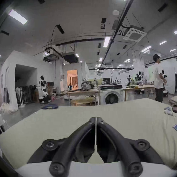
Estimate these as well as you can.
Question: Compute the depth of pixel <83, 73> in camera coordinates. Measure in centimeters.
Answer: 657.2

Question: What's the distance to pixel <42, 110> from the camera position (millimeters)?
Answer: 842

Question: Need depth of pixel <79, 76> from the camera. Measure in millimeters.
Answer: 6611

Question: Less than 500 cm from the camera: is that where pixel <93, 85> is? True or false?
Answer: True

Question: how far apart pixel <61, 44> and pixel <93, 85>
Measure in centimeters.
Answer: 354.0

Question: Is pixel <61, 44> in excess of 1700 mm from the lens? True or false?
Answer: True

